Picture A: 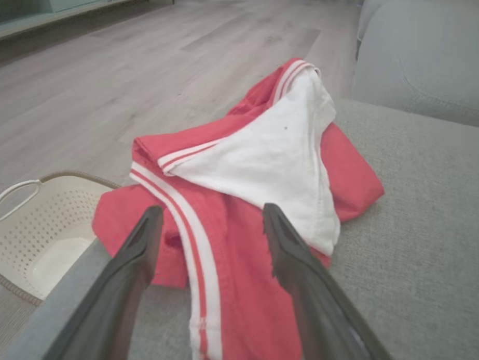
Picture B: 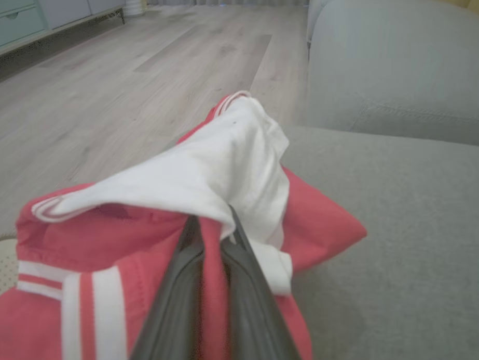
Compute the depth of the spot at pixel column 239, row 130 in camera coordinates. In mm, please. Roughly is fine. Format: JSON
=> {"answer_mm": 117}
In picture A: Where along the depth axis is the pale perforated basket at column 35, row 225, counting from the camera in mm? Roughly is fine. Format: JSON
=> {"answer_mm": 485}
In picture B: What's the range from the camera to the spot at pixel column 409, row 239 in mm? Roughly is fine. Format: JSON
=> {"answer_mm": 183}
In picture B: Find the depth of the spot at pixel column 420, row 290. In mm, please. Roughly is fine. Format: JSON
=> {"answer_mm": 155}
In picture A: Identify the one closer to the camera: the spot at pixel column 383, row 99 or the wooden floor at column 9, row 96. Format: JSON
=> {"answer": "spot at pixel column 383, row 99"}
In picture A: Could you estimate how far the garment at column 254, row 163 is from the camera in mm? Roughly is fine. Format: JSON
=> {"answer_mm": 173}
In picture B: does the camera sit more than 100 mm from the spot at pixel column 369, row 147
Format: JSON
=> {"answer": true}
